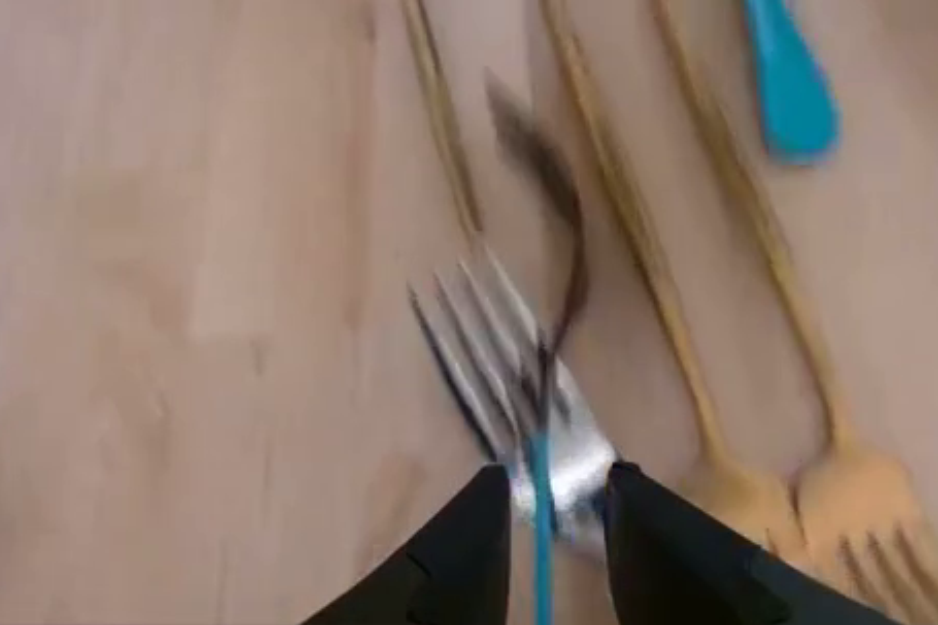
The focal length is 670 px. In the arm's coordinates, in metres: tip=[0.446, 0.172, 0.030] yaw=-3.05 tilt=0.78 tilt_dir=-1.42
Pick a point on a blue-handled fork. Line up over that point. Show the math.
Blue-handled fork: at (510, 388)
Going straight down, the gripper lands at: (560, 533)
Error right in the picture ~ -0.011 m
Error up in the picture ~ 0.033 m
Picture right, in the arm's axes = (cos(yaw), sin(yaw)) = (cos(-3.05), sin(-3.05)) = (-0.996, -0.091)
Picture up, in the arm's axes = (-sin(yaw), cos(yaw)) = (0.091, -0.996)
Move = error right * picture right + error up * picture up = -0.011 * (-0.996, -0.091) + 0.033 * (0.091, -0.996) = (0.014, -0.032) m
New position = tip + move = (0.446, 0.172) + (0.014, -0.032) = (0.460, 0.140) m
Distance to move = sqrt(0.014**2 + (-0.032)**2) = 0.035 m
Lined up before moving (within 0.02 m)? 0.035 >= 0.02, so no
